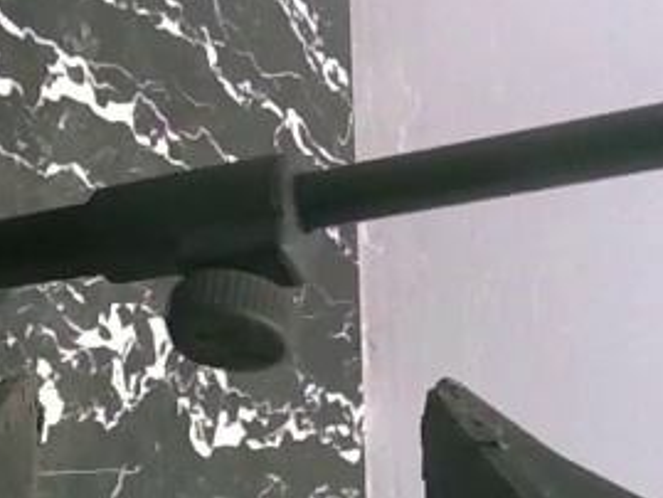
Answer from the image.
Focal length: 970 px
Depth comparison of pixel (464,459) and pixel (602,393): the farther is pixel (602,393).
The z-distance from the camera to pixel (563,146) is 15.4cm.
The camera is separated from pixel (292,444) by 53.0cm.
